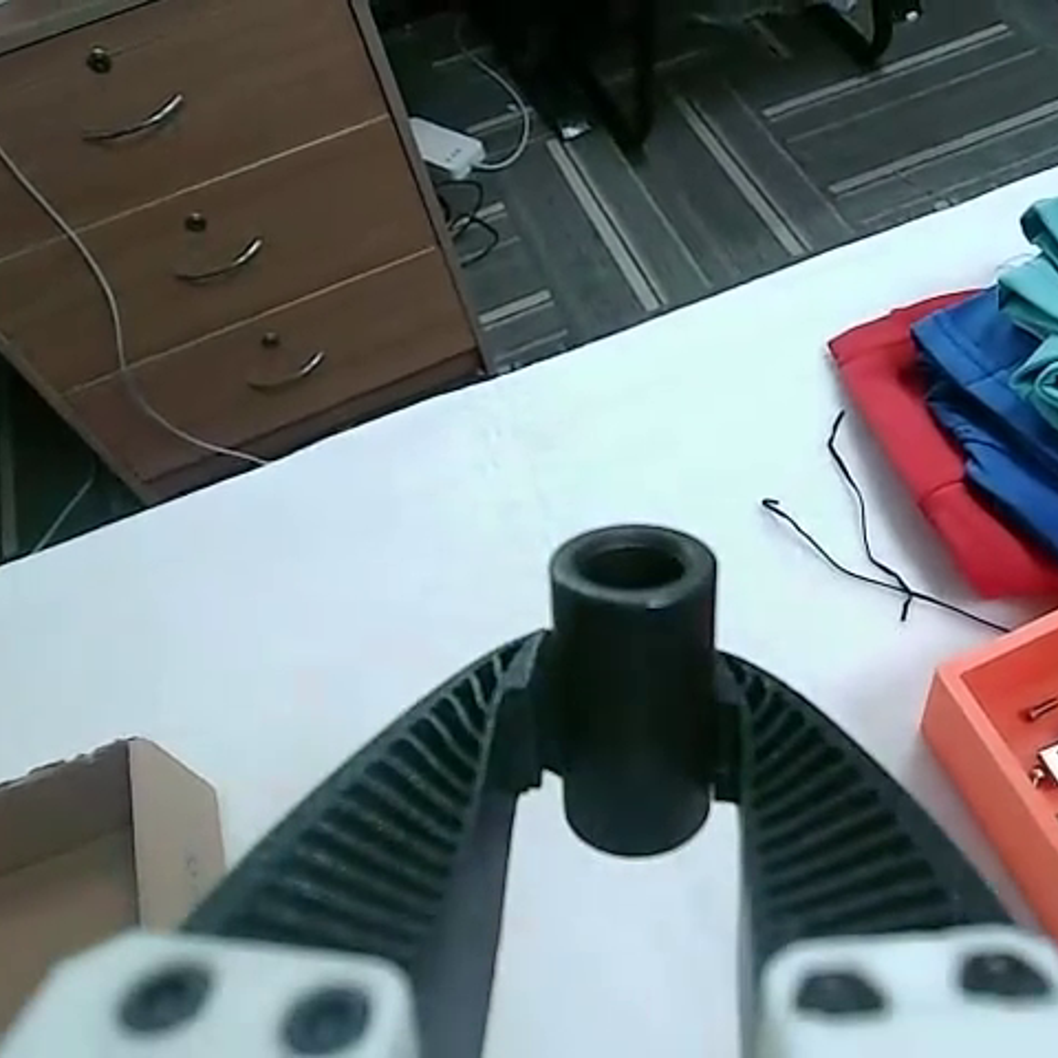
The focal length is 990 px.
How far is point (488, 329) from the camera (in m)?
1.36
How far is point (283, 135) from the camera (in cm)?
102.8
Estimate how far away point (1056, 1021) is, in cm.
7.1
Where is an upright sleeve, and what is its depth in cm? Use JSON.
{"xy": [635, 640], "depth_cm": 11.9}
